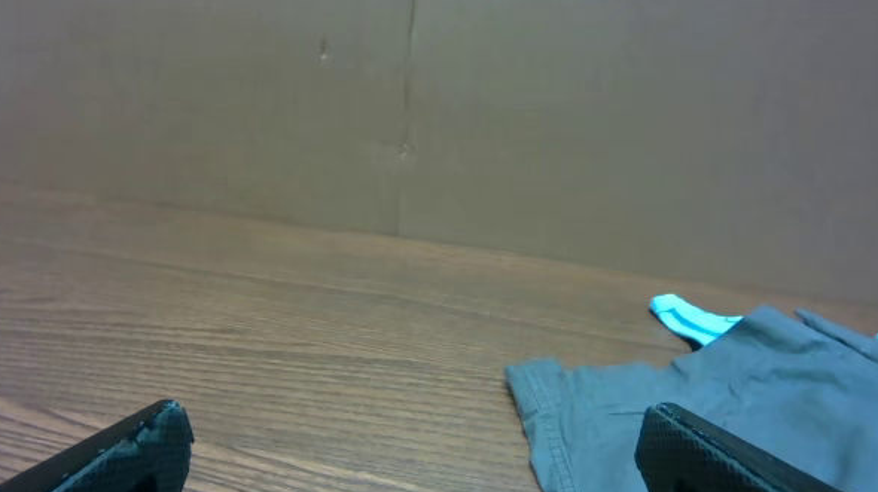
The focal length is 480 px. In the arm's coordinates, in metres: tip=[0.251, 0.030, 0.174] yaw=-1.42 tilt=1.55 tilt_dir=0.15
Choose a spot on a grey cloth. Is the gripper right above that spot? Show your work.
Grey cloth: pixel (790, 381)
Where the gripper would land: below the picture
Offset right in the picture ≈ 0.305 m
Offset up in the picture ≈ 0.221 m
Picture right, in the arm's axes = (cos(yaw), sin(yaw)) = (cos(-1.42), sin(-1.42)) = (0.150, -0.989)
Picture up, in the arm's axes = (-sin(yaw), cos(yaw)) = (0.989, 0.150)
Move = offset right × picture right + offset up × picture up = 0.305 × (0.150, -0.989) + 0.221 × (0.989, 0.150) = (0.264, -0.268) m
New position = tip + move = (0.251, 0.030) + (0.264, -0.268) = (0.515, -0.238) m
Length of the move = √(0.264² + (-0.268)²) = 0.376 m
Lined up (within 0.02 m)? 0.376 ≥ 0.02, so no
